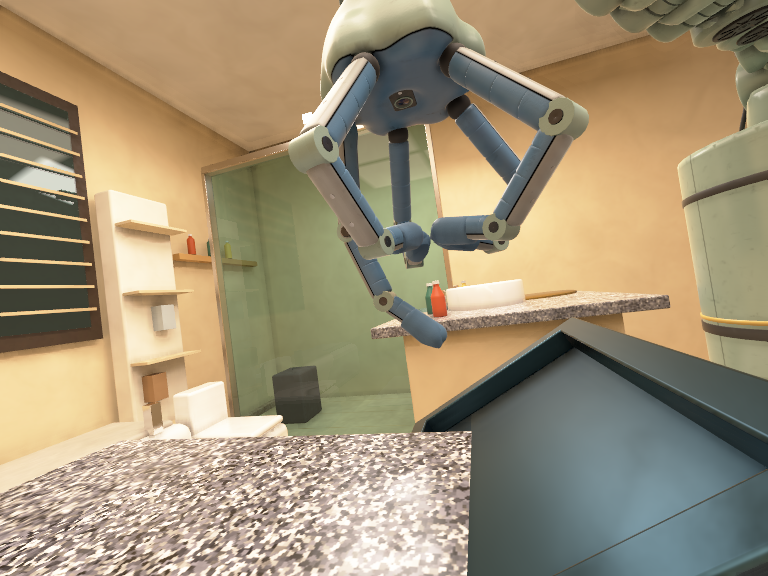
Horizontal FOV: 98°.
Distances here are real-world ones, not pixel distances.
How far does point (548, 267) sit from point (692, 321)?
121.2cm

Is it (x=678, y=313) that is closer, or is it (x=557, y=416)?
(x=557, y=416)

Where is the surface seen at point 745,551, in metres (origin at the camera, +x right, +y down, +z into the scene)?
(0.078, 0.057, 0.072)

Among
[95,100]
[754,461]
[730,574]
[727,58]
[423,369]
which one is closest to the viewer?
[730,574]

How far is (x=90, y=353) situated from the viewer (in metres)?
2.095

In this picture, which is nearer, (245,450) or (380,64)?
(380,64)

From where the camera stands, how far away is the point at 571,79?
3070 mm

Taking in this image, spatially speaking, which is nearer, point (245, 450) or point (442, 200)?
point (245, 450)

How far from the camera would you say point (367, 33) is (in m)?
0.162

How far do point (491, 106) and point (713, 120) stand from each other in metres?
1.800

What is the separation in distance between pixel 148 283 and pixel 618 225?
3807mm

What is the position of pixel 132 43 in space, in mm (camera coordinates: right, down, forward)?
(-1711, -1664, 2280)

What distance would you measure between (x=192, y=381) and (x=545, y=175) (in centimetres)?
322.7

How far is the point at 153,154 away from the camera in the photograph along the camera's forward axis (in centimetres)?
273.0

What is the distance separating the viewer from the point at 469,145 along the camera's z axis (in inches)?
130.48

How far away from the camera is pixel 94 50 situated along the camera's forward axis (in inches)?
90.32

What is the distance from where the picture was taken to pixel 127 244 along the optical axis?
2213 millimetres

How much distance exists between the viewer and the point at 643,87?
2921 mm

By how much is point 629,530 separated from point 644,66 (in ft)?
13.393

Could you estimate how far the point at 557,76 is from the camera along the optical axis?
3101 mm

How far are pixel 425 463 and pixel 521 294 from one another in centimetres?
177.4

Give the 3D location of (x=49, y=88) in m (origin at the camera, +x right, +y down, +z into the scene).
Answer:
(-2.079, -1.240, 2.083)

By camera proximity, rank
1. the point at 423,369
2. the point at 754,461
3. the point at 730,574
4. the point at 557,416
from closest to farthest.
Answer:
1. the point at 730,574
2. the point at 754,461
3. the point at 557,416
4. the point at 423,369
